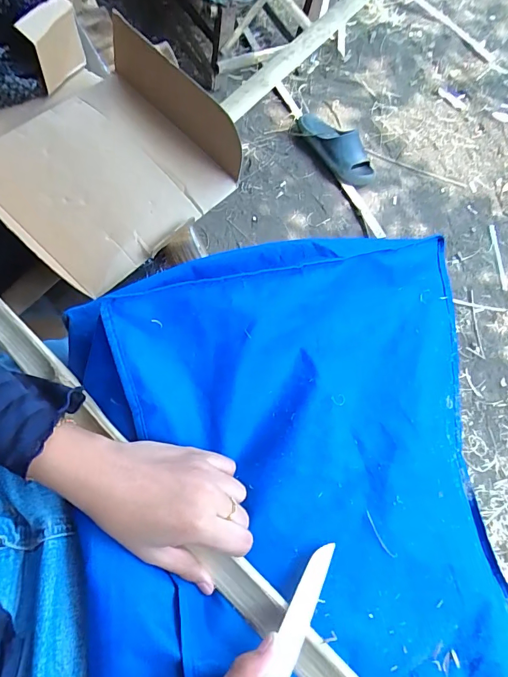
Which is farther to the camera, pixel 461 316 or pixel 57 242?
pixel 461 316

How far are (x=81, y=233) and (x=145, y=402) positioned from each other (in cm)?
27.5

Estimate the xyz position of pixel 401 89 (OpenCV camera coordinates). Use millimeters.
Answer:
(498, -841, 1370)

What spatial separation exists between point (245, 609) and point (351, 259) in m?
0.300

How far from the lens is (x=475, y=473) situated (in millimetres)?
1008

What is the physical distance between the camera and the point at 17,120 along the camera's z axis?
0.548 m

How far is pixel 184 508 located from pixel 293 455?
0.108 metres

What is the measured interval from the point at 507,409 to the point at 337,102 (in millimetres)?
1091

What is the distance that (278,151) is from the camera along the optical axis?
1265 millimetres

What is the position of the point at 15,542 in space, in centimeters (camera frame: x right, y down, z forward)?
(-17.8, 15.3, 29.7)

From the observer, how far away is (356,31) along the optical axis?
4.870 feet

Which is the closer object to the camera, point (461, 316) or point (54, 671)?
point (54, 671)

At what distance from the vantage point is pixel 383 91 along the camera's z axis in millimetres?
1367

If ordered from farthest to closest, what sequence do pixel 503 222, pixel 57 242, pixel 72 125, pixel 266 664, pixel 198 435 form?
pixel 503 222 > pixel 72 125 > pixel 57 242 > pixel 198 435 > pixel 266 664

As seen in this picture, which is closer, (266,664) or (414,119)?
(266,664)

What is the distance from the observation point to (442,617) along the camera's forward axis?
0.331 m

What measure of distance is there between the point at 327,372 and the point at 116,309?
190 millimetres

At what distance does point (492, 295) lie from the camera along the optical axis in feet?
3.761

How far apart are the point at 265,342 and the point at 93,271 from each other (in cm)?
26.5

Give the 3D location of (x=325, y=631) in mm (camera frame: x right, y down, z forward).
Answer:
(52, 213, 289)

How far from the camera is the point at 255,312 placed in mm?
335

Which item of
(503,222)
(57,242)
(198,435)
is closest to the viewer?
(198,435)

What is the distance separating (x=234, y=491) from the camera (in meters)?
0.311
